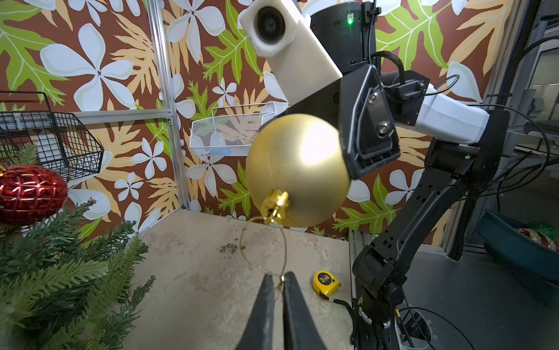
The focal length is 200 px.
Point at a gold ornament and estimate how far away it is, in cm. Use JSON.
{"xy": [298, 169], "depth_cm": 8.4}
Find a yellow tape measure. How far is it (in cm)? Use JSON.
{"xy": [325, 281], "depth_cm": 48.4}
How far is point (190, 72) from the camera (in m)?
0.73
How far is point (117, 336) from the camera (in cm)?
19.9
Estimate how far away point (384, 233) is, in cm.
37.9
